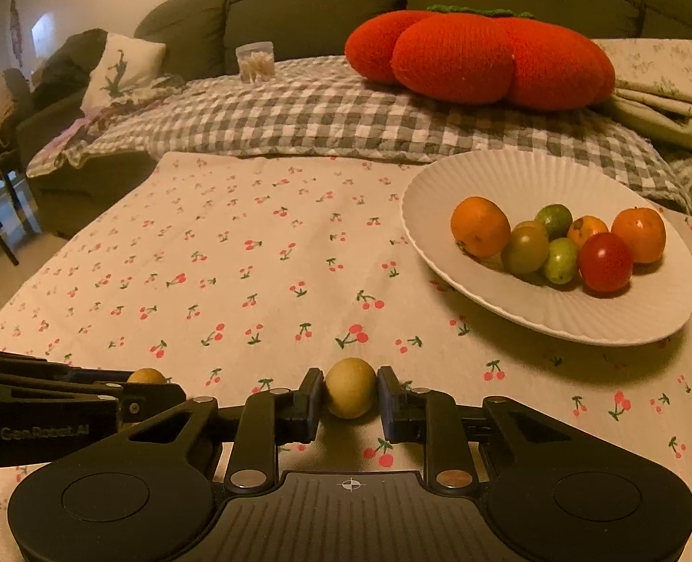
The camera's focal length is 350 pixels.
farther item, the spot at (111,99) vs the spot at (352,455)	spot at (111,99)
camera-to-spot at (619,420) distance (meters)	0.12
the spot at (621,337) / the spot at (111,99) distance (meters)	1.41
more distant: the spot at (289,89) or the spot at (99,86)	spot at (99,86)
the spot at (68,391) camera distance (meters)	0.09
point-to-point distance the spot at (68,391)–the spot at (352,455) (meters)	0.12
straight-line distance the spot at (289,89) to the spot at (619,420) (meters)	0.48
